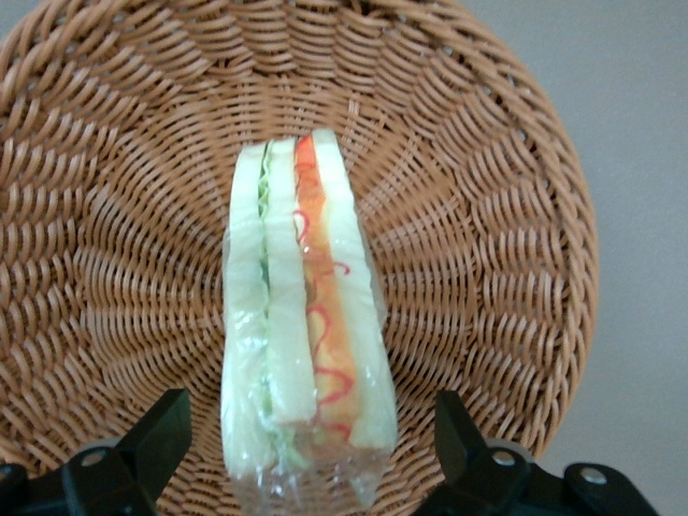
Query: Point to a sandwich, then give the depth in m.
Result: (304,321), 0.13 metres
